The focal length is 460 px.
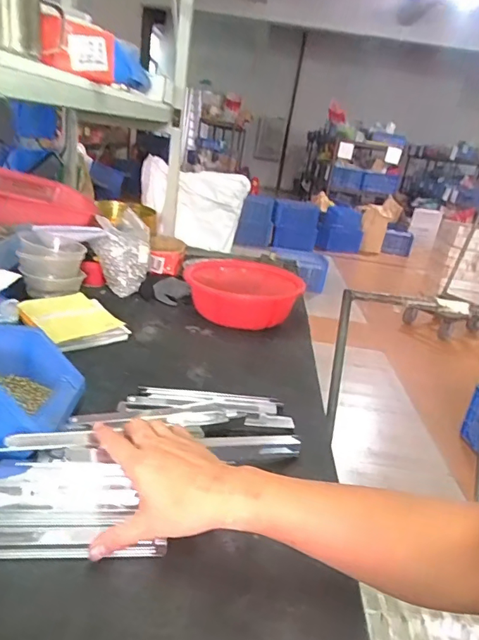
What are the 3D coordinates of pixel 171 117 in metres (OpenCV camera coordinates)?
(-0.182, -0.534, 1.251)

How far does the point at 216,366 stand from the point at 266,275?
36.1 cm

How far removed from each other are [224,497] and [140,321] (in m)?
0.594

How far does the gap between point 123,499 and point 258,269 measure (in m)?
0.726

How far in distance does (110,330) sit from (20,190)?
0.594m

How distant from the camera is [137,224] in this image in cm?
109.6

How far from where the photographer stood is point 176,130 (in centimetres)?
130.9

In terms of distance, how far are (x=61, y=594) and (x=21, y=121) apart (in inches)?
47.22

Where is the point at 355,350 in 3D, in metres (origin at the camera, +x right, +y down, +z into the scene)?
(0.632, 0.168, 2.543)

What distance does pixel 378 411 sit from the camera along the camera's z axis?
6.775 ft

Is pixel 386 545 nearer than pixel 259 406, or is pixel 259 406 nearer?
pixel 386 545

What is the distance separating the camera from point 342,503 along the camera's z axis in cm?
39.4

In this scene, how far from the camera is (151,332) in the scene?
2.961 ft

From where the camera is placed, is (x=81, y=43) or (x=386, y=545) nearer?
(x=386, y=545)

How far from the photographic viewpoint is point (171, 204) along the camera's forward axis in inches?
60.28

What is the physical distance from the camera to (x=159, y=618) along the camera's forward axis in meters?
0.388

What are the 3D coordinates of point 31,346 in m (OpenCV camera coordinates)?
(-0.276, 0.036, 0.612)

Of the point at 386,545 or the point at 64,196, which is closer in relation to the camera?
the point at 386,545

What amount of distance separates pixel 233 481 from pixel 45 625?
0.621 ft

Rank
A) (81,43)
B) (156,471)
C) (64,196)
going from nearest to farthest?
(156,471)
(81,43)
(64,196)

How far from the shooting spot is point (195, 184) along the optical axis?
147.0cm

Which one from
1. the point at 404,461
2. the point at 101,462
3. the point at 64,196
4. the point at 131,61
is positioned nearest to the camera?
the point at 101,462

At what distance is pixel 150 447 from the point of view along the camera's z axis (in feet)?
1.450
